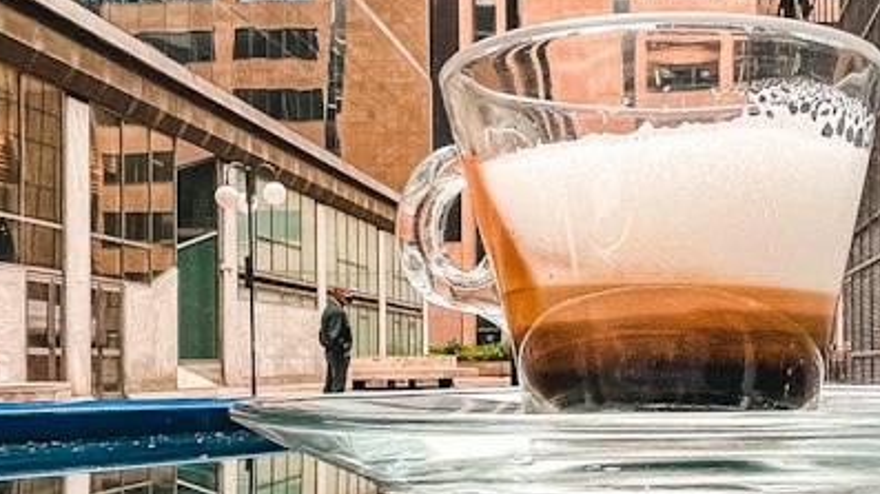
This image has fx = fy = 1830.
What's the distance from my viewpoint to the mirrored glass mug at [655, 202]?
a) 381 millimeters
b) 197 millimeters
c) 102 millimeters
a
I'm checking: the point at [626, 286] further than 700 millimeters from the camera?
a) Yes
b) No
b
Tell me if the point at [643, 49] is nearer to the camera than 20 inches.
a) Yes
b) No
a
